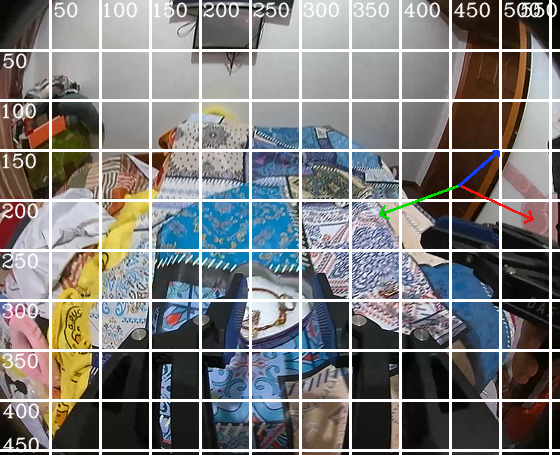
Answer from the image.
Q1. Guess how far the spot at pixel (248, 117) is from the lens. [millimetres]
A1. I'd estimate 1336 mm.

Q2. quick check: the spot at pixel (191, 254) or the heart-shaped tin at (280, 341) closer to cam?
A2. It's the heart-shaped tin at (280, 341).

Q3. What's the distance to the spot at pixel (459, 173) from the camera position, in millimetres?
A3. That's 1409 mm.

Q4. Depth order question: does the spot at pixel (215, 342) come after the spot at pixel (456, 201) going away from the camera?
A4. Nope

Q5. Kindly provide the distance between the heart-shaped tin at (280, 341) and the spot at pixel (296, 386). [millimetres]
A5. Close to 53 mm.

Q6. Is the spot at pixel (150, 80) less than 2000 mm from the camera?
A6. Yep

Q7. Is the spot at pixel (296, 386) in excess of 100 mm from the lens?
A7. Yep

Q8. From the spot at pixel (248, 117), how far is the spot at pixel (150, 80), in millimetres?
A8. I'd say 755 mm.

